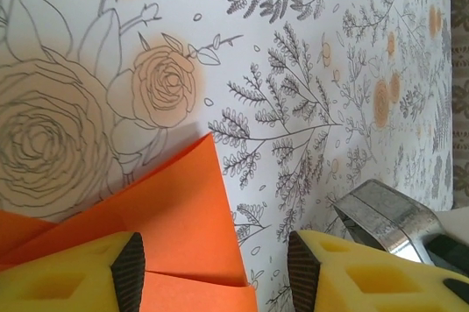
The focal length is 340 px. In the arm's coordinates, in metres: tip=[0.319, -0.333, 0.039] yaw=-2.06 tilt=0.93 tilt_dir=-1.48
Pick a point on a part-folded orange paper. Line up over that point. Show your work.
Part-folded orange paper: pixel (197, 288)
Going straight down, the gripper lands at: (164, 229)
Offset right in the image ≈ 0.015 m
Offset up in the image ≈ -0.025 m
Image right, in the arm's axes = (cos(yaw), sin(yaw)) = (cos(-2.06), sin(-2.06)) = (-0.470, -0.883)
Image up, in the arm's axes = (-sin(yaw), cos(yaw)) = (0.883, -0.470)
Move = offset right × image right + offset up × image up = 0.015 × (-0.470, -0.883) + (-0.025) × (0.883, -0.470) = (-0.029, -0.001) m
Target = tip + move = (0.319, -0.333) + (-0.029, -0.001) = (0.290, -0.334) m
Distance to move = √((-0.029)² + (-0.001)²) = 0.029 m
Lined up before the move (within 0.02 m)? 0.029 ≥ 0.02, so no
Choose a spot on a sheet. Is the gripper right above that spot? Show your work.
Sheet: pixel (97, 40)
Going straight down, the gripper lands at: (164, 229)
Offset right in the image ≈ -0.022 m
Offset up in the image ≈ 0.056 m
Image right, in the arm's axes = (cos(yaw), sin(yaw)) = (cos(-2.06), sin(-2.06)) = (-0.470, -0.883)
Image up, in the arm's axes = (-sin(yaw), cos(yaw)) = (0.883, -0.470)
Move = offset right × image right + offset up × image up = -0.022 × (-0.470, -0.883) + 0.056 × (0.883, -0.470) = (0.060, -0.007) m
Target = tip + move = (0.319, -0.333) + (0.060, -0.007) = (0.379, -0.340) m
Distance to move = √(0.060² + (-0.007)²) = 0.060 m
Lined up (within 0.02 m)? 0.060 ≥ 0.02, so no
